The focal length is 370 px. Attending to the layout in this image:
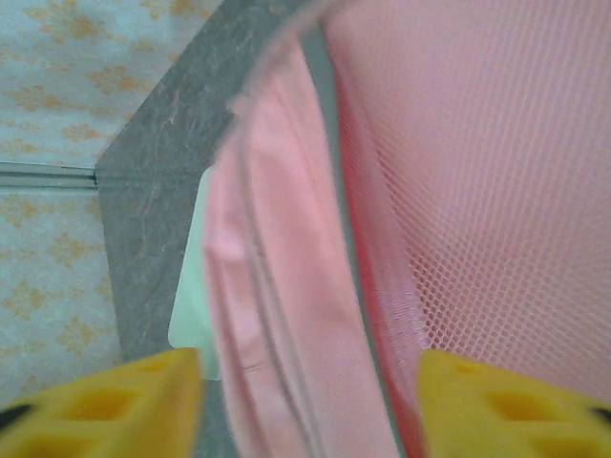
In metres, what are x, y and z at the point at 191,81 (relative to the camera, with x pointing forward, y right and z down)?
(0.369, -0.117, -0.143)

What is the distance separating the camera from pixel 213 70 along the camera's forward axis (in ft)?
1.12

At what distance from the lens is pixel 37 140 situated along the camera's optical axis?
0.51 m

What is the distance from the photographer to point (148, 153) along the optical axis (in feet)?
1.46

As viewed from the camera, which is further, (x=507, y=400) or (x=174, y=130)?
(x=174, y=130)

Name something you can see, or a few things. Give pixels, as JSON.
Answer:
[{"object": "backpack", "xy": [496, 191]}, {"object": "pink strap", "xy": [277, 286]}]

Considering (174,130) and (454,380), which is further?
(174,130)

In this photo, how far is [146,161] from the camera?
44.9 centimetres

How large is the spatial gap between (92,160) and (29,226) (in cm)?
14.0

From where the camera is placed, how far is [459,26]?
7.24 inches

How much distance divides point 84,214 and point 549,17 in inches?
27.22

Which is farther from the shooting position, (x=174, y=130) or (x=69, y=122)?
(x=69, y=122)

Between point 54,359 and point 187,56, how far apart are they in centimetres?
49.6

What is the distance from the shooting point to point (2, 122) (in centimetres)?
45.5

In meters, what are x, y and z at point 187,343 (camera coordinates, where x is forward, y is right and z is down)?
(0.304, -0.100, 0.097)

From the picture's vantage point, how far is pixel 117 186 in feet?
1.70

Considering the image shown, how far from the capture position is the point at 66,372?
568 millimetres
